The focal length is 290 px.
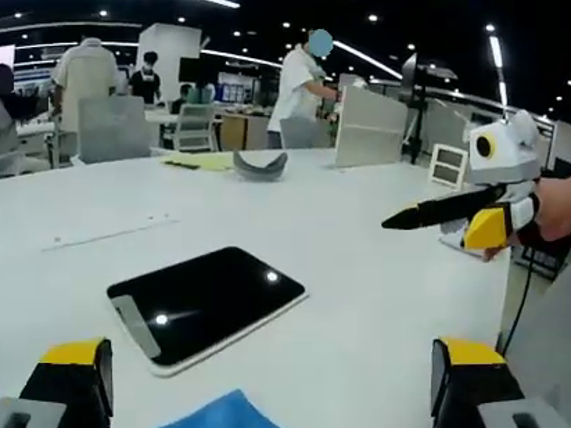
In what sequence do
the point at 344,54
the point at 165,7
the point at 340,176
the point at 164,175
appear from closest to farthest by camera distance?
1. the point at 164,175
2. the point at 340,176
3. the point at 165,7
4. the point at 344,54

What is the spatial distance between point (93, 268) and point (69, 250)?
0.08m

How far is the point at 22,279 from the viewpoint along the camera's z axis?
286mm

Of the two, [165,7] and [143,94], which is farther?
[165,7]

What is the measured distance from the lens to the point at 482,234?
0.684ft

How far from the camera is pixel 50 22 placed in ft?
10.69

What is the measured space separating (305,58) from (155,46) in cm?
499.8

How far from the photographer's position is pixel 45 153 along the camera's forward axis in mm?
1826

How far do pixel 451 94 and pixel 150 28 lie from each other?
267.70 inches

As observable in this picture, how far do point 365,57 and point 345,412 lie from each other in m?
6.84

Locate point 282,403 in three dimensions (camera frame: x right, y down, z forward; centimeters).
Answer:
(0.0, 17.0, 22.3)

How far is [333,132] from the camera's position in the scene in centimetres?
196.6

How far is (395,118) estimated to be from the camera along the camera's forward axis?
1.49 m

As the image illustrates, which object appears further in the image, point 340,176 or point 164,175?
point 340,176

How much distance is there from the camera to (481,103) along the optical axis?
5.36 meters

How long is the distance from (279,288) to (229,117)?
4.78m

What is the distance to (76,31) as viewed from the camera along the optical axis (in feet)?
13.08

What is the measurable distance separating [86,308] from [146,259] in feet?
0.45

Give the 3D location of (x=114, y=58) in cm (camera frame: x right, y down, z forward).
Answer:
(-132.0, -123.3, 177.7)

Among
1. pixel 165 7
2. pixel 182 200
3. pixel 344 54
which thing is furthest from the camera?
pixel 344 54

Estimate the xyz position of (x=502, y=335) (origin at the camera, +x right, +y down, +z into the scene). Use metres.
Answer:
(0.326, 0.178, 0.318)

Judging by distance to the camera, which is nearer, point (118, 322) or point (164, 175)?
point (118, 322)

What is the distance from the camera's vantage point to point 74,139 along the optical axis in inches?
67.99
